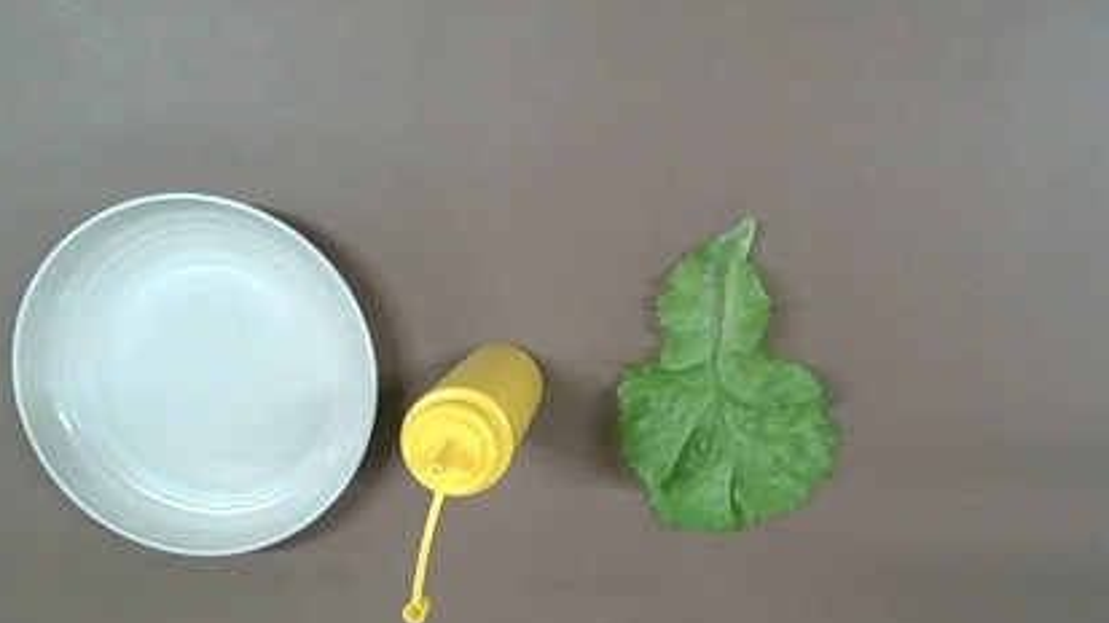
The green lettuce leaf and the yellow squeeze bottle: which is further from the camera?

the green lettuce leaf

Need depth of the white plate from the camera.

58 cm

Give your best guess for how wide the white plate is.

20 cm

